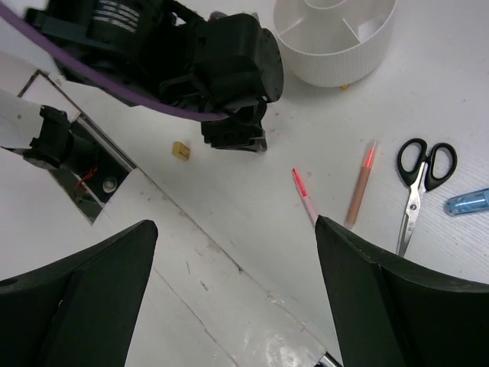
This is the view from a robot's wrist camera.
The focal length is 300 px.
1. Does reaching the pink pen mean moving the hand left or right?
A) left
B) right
B)
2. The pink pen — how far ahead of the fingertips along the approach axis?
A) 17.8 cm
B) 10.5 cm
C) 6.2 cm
A)
